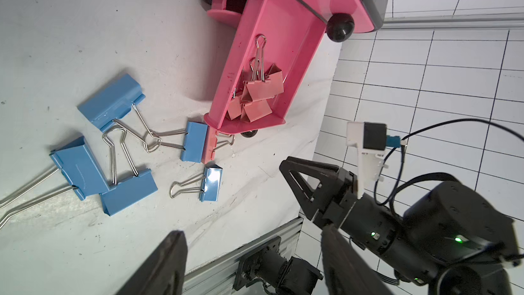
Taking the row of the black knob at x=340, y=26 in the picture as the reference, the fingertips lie below it.
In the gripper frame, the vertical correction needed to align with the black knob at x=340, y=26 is 6 centimetres up.
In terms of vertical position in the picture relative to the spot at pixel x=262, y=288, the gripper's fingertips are further up.
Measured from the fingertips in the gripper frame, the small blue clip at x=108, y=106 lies 13 centimetres to the left, 1 centimetre up and 12 centimetres forward.
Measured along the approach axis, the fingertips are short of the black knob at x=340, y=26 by 19 centimetres.
